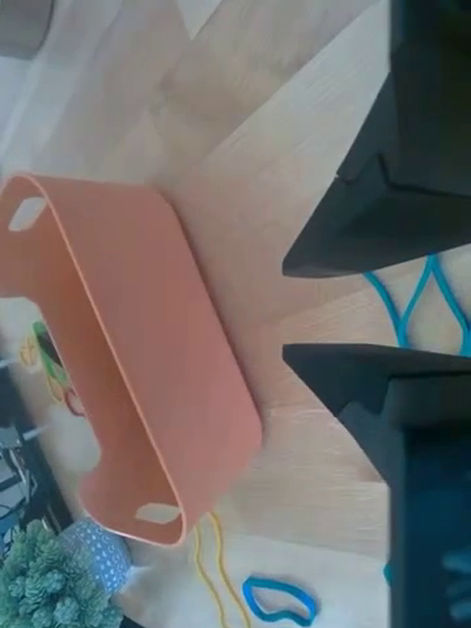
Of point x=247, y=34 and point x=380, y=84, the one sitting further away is point x=247, y=34.
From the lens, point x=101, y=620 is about forty-one centimetres away.
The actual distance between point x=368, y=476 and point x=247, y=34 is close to twenty-two centimetres.
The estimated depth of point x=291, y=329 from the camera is twenty-two centimetres.
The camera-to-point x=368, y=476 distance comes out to twenty-one centimetres.
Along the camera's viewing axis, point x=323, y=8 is seventeen centimetres out.
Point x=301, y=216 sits twenty centimetres from the camera.
